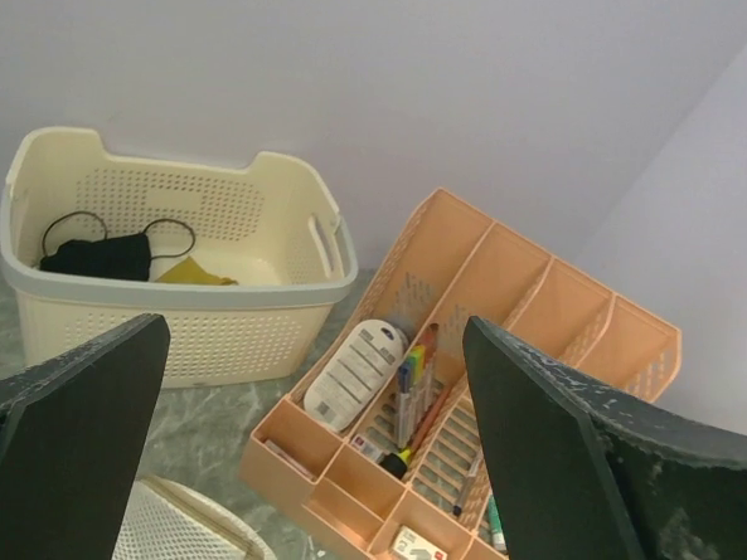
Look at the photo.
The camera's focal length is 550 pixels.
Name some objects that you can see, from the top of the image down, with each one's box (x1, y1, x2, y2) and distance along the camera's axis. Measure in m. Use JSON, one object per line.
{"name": "white laundry basket", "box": [0, 127, 358, 388], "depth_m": 0.825}
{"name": "orange plastic organizer", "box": [239, 190, 680, 560], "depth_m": 0.699}
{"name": "black cloth mask", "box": [39, 210, 197, 282], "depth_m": 0.737}
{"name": "yellow cloth", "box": [156, 257, 238, 286], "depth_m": 0.800}
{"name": "pen", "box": [421, 322, 440, 406], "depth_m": 0.669}
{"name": "pen", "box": [396, 360, 412, 448], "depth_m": 0.630}
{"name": "white mesh basket", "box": [112, 477, 276, 560], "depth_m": 0.423}

